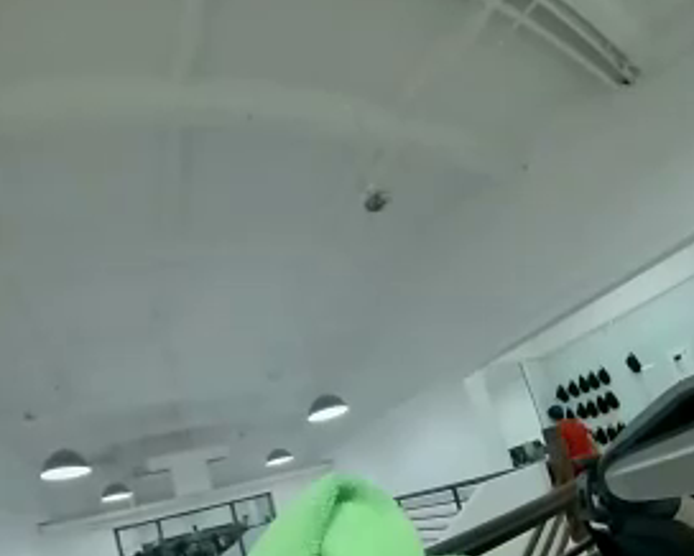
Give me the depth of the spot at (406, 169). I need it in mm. 3389 mm
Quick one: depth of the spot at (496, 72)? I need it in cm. 287.7 cm
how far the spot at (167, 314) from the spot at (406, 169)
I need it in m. 2.629 m
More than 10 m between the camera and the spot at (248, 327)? no
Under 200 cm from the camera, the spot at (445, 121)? no
